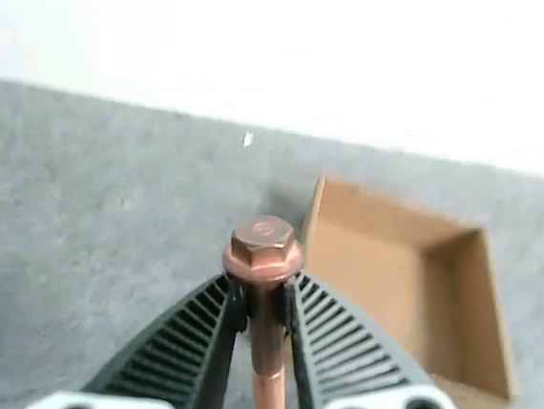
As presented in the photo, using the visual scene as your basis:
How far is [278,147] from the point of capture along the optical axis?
1.576 ft

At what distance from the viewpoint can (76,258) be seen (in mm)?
324

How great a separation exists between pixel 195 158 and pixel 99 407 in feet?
1.226

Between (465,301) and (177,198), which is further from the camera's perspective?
(177,198)

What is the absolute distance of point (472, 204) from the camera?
48.9cm

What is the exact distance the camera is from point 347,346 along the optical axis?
0.092m

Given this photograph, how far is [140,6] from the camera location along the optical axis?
399 millimetres

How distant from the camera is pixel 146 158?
0.418 metres

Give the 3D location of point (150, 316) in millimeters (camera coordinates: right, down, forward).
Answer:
(-87, 80, 305)

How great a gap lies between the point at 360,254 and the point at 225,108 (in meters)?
0.220

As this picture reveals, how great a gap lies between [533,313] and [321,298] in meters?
0.370

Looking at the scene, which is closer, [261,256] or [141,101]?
[261,256]

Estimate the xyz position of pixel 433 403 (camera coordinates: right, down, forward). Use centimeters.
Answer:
(2.8, 3.5, 7.5)

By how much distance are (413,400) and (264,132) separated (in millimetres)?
436

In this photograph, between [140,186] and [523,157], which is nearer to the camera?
[140,186]

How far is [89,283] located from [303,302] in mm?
249

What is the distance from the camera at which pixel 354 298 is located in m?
0.356

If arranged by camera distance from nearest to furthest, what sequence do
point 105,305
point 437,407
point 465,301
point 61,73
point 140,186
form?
point 437,407, point 105,305, point 465,301, point 140,186, point 61,73

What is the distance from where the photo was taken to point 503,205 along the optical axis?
1.645 feet

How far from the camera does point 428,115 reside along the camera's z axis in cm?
49.6

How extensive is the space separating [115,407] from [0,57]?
18.42 inches

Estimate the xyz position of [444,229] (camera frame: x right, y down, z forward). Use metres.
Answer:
(0.152, 0.022, 0.383)

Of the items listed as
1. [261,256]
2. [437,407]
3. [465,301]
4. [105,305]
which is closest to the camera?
[437,407]
